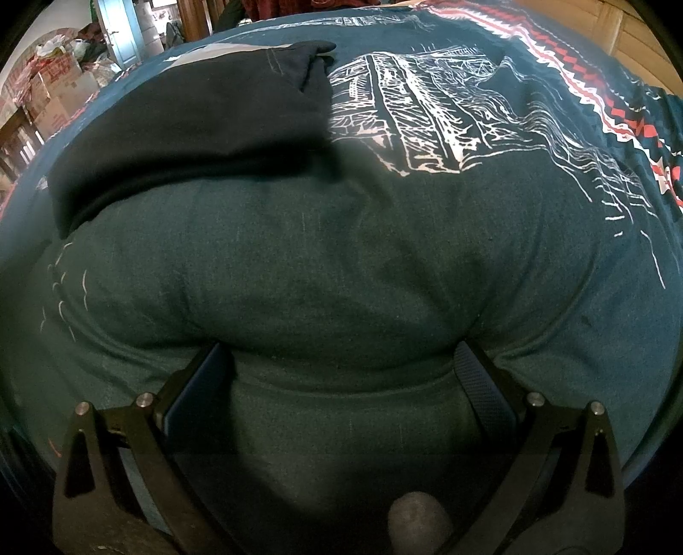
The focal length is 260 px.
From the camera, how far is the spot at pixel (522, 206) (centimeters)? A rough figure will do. 9
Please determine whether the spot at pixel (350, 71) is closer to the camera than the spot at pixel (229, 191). Nope
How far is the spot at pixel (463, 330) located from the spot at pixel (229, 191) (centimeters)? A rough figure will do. 11
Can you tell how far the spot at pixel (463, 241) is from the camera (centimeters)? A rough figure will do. 9
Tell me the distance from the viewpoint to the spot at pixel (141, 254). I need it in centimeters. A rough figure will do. 9
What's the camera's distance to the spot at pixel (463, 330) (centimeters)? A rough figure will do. 9
